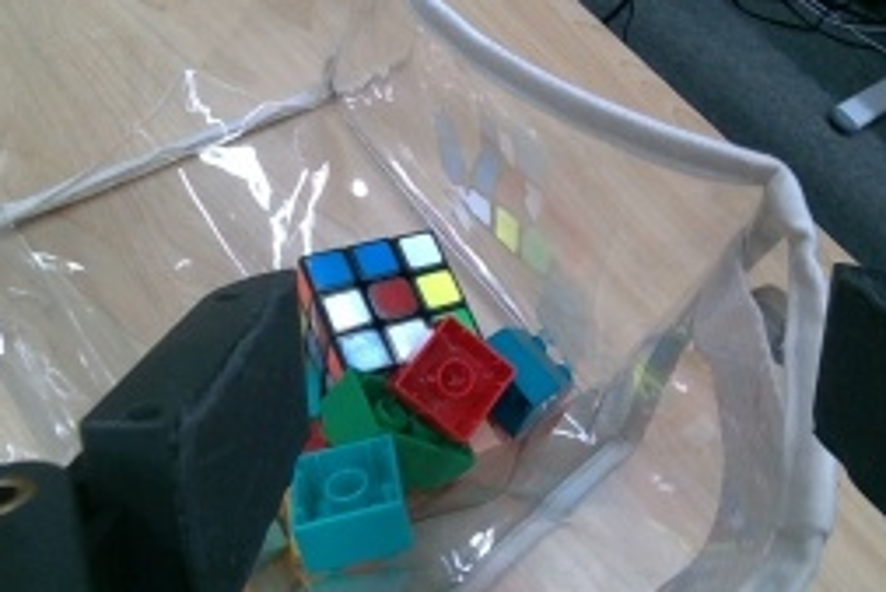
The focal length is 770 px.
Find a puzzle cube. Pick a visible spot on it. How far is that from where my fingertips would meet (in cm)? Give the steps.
Where the fingertips would meet: pixel (559, 304), depth: about 11.2 cm
Puzzle cube: pixel (348, 513), depth: about 21.4 cm
Forward = object depth - fingertip depth = 21.4 - 11.2 = 10.2 cm
Right of the fingertips: about -5.1 cm
Down from the fingertips: about 6.5 cm
Total distance = sqrt(forward^2 + right^2 + down^2) = sqrt(10.2^2 + (-5.1)^2 + 6.5^2) = 13.1 cm
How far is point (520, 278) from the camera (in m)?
0.38
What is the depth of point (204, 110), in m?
0.39
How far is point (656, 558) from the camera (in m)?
0.32
